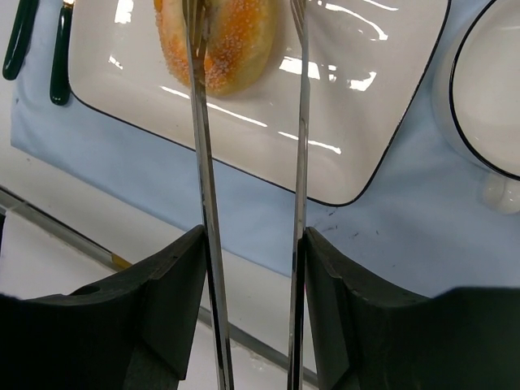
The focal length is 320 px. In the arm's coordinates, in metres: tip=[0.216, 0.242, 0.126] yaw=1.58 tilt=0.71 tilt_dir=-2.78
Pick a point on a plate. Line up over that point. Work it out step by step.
Plate: at (370, 46)
Where the gripper would land: (294, 195)
Offset right in the picture ~ 0.047 m
Offset up in the picture ~ 0.098 m
Picture right, in the arm's axes = (cos(yaw), sin(yaw)) = (cos(1.58), sin(1.58)) = (-0.009, 1.000)
Picture up, in the arm's axes = (-sin(yaw), cos(yaw)) = (-1.000, -0.009)
Move = offset right * picture right + offset up * picture up = 0.047 * (-0.009, 1.000) + 0.098 * (-1.000, -0.009) = (-0.098, 0.046) m
Target = tip + move = (0.216, 0.242) + (-0.098, 0.046) = (0.118, 0.288) m
Length of the move = sqrt((-0.098)**2 + 0.046**2) = 0.108 m
Lined up already (within 0.02 m)? 0.108 >= 0.02, so no
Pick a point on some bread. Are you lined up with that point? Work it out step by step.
Bread: at (242, 24)
Where the gripper would land: (294, 195)
Offset right in the picture ~ -0.029 m
Offset up in the picture ~ 0.110 m
Picture right, in the arm's axes = (cos(yaw), sin(yaw)) = (cos(1.58), sin(1.58)) = (-0.009, 1.000)
Picture up, in the arm's axes = (-sin(yaw), cos(yaw)) = (-1.000, -0.009)
Move = offset right * picture right + offset up * picture up = -0.029 * (-0.009, 1.000) + 0.110 * (-1.000, -0.009) = (-0.110, -0.030) m
Target = tip + move = (0.216, 0.242) + (-0.110, -0.030) = (0.106, 0.212) m
Length of the move = sqrt((-0.110)**2 + (-0.030)**2) = 0.114 m
Lined up (within 0.02 m)? 0.114 >= 0.02, so no
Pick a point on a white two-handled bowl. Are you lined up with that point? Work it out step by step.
White two-handled bowl: at (475, 99)
Where the gripper would land: (294, 195)
Offset right in the picture ~ 0.110 m
Offset up in the picture ~ 0.065 m
Picture right, in the arm's axes = (cos(yaw), sin(yaw)) = (cos(1.58), sin(1.58)) = (-0.009, 1.000)
Picture up, in the arm's axes = (-sin(yaw), cos(yaw)) = (-1.000, -0.009)
Move = offset right * picture right + offset up * picture up = 0.110 * (-0.009, 1.000) + 0.065 * (-1.000, -0.009) = (-0.066, 0.109) m
Target = tip + move = (0.216, 0.242) + (-0.066, 0.109) = (0.150, 0.351) m
Length of the move = sqrt((-0.066)**2 + 0.109**2) = 0.127 m
Lined up (within 0.02 m)? 0.127 >= 0.02, so no
